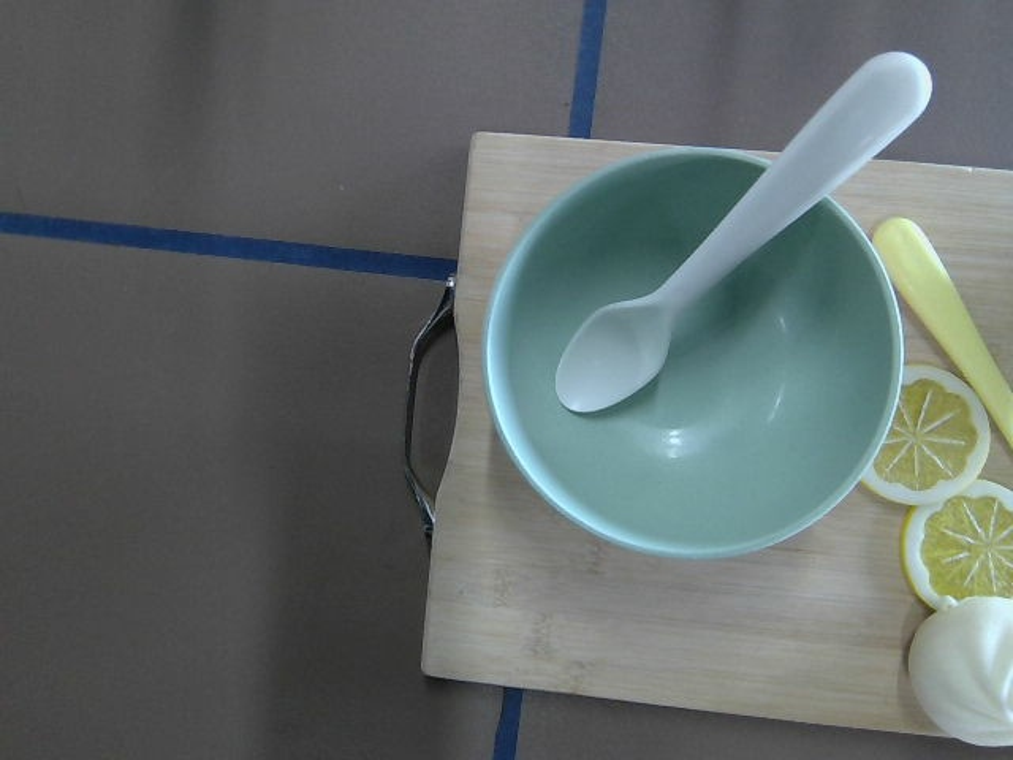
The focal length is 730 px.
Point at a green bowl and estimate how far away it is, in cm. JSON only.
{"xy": [762, 423], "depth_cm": 27.9}
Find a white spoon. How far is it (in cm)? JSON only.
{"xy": [618, 352], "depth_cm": 28.1}
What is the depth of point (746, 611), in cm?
31.3
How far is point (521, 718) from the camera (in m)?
0.333
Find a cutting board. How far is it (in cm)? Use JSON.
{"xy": [793, 632], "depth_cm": 31.2}
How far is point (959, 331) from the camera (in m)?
0.306
